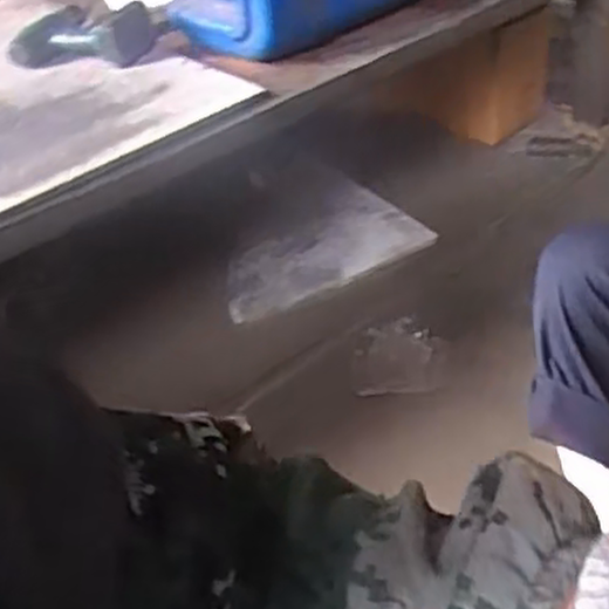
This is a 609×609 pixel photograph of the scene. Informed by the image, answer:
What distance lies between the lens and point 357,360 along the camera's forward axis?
142.3 centimetres

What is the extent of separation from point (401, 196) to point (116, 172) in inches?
31.14

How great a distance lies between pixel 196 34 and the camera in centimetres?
136.6

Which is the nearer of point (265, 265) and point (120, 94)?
point (120, 94)

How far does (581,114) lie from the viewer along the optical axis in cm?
186.5

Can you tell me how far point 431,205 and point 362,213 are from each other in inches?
6.73

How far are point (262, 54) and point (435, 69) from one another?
0.564 m

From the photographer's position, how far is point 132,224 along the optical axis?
1.757 metres

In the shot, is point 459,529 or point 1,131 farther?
point 1,131

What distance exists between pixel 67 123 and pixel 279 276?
536 millimetres

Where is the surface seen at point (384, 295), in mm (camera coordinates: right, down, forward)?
(140, -16, 1564)

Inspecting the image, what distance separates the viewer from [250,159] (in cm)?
174.4

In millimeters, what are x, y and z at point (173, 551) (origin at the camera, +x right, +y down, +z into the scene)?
(-43, 82, 320)

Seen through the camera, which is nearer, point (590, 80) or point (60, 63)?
point (60, 63)

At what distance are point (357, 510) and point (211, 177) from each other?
1.466 meters

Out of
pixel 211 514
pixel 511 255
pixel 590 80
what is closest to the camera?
pixel 211 514

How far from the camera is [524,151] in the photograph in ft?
6.079

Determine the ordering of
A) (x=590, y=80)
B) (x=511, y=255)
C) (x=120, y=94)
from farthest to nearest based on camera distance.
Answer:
(x=590, y=80) > (x=511, y=255) > (x=120, y=94)

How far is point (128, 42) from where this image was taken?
1.342 meters

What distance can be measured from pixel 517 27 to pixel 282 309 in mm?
708

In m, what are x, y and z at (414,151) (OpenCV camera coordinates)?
(0.217, -0.304, 1.754)

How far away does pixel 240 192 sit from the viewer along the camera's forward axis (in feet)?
5.767

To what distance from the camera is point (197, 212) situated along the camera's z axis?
1767 mm
